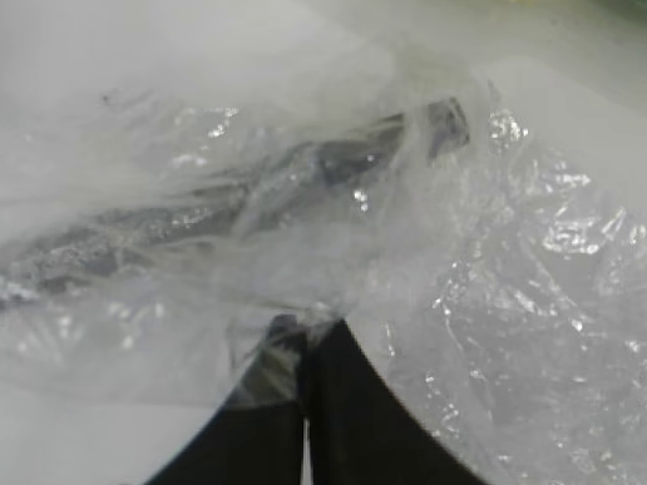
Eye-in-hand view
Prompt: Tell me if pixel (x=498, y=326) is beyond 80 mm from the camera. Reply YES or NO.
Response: YES

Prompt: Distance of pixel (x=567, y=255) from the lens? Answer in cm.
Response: 14.9 cm

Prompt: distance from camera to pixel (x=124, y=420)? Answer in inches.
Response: 6.0 in

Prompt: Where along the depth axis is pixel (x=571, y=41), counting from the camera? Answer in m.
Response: 0.144 m

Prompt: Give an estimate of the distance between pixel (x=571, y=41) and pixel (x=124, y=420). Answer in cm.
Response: 14.0 cm

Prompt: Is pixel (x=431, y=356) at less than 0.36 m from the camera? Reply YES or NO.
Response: YES

